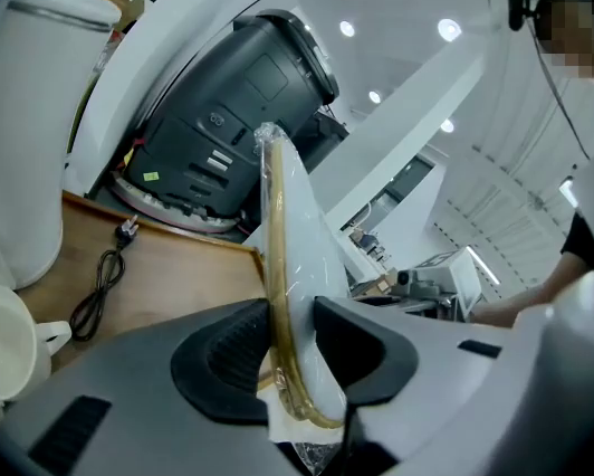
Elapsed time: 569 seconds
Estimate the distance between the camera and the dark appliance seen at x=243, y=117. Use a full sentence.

The dark appliance seen at x=243, y=117 lies at roughly 0.545m from the camera.

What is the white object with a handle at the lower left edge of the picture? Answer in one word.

Mug

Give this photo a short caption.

Gripper holding a plastic-wrapped item

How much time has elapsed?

569 seconds have elapsed.

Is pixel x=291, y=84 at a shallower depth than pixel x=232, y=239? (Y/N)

Y

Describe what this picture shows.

A gripper holds a pale item in clear plastic wrapping above a brown surface, with a coiled black cable, white containers and a large dark case nearby in a bright indoor space.

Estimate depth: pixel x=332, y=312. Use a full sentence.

From the viewpoint of this photo, pixel x=332, y=312 is 0.099m away.

